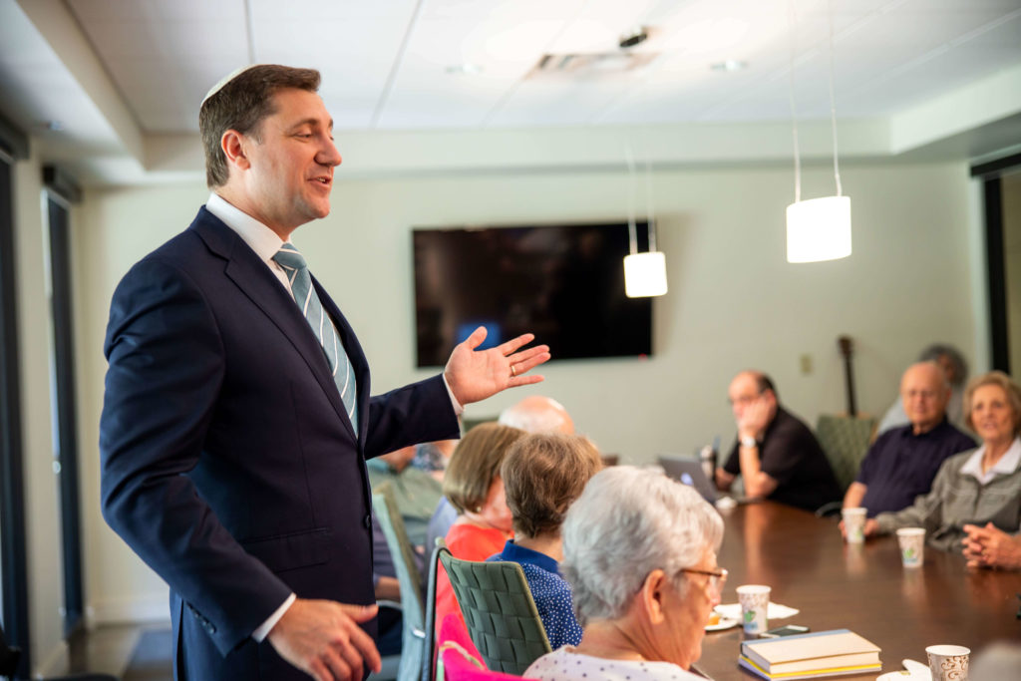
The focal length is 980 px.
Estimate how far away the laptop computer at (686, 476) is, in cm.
410.5
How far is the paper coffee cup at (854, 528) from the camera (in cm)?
316.4
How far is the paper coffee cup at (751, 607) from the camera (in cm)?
215.4
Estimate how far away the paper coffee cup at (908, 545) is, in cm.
274.8
